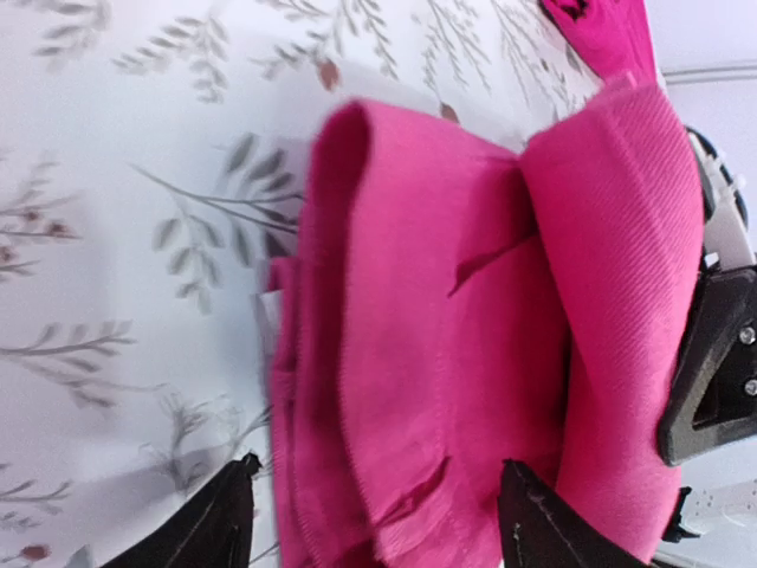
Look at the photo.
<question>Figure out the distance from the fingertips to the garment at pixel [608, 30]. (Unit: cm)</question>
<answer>The gap from the gripper tips to the garment at pixel [608, 30] is around 28 centimetres.</answer>
